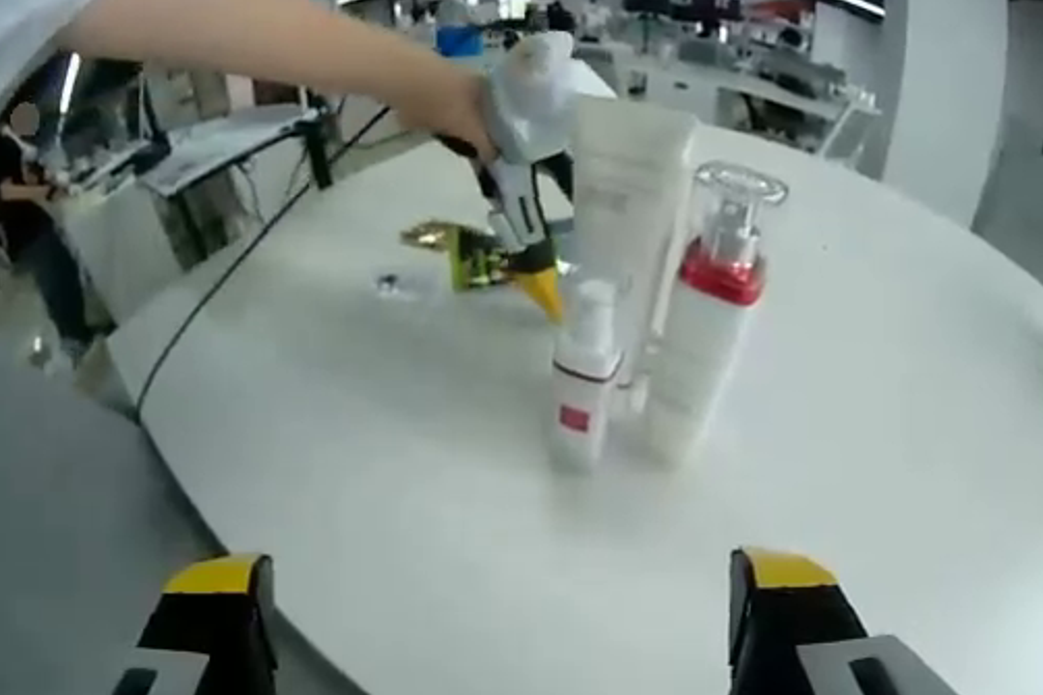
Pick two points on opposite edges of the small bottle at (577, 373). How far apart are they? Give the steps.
Actual size ≈ 2.8 cm
Endpoints: (554, 372), (616, 377)
Size in pixels = √((616 - 554)² + (377 - 372)²) = 62 px
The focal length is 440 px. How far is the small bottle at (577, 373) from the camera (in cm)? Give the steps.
Depth = focal length · actual size / size in pixels = 440 · 2.8 / 62 = 19.9 cm
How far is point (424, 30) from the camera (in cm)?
251.9
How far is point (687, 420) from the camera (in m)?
0.216
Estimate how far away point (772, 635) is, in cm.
6.4
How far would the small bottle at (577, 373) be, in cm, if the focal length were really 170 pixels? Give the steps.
Depth = focal length · actual size / size in pixels = 170 · 2.8 / 62 = 7.7 cm
